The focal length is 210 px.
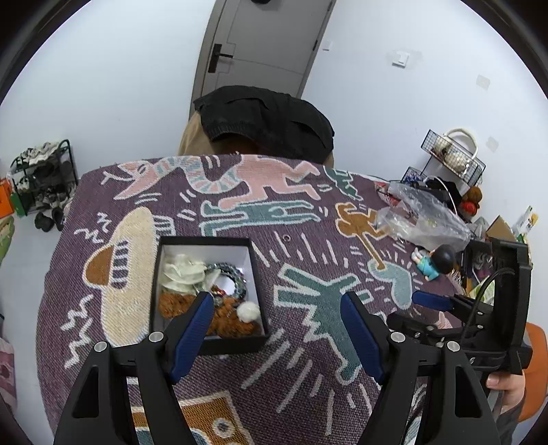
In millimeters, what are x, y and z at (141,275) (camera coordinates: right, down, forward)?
(-169, 47, 223)

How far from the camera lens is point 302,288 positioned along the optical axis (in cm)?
28.0

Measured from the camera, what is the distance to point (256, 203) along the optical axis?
0.39 meters

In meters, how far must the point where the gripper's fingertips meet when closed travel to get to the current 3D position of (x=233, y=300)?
0.06

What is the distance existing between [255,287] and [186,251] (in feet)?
0.30

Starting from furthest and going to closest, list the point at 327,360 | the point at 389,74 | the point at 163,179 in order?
1. the point at 389,74
2. the point at 163,179
3. the point at 327,360

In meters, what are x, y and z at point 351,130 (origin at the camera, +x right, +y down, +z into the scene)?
(0.470, -0.672, 1.135)

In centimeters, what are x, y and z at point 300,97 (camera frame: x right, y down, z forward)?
(21.4, -120.6, 150.7)

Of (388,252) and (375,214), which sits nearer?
(388,252)

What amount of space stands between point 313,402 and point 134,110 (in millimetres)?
1747

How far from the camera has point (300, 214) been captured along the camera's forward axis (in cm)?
39.7

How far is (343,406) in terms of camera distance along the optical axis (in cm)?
17.3

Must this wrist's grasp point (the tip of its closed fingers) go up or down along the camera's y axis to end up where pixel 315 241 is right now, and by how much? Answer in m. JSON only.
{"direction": "up", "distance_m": 0.029}

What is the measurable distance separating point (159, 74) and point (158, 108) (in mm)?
268

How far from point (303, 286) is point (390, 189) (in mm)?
376

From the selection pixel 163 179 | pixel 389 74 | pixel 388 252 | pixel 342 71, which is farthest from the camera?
pixel 342 71

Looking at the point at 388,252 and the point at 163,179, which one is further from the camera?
the point at 388,252

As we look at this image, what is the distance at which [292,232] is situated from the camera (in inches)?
14.01

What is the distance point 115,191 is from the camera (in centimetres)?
30.5

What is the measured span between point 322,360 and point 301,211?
274 mm

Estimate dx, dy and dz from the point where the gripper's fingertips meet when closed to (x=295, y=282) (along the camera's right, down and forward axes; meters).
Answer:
(0.028, 0.026, 0.155)

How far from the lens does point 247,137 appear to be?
22.41 inches

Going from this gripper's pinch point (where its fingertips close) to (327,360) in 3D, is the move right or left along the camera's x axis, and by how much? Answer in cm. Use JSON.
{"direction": "right", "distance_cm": 6.2}

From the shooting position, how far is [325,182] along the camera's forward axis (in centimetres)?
51.1

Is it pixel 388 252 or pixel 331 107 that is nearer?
pixel 388 252

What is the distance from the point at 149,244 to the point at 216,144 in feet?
1.31

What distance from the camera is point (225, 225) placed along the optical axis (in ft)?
1.07
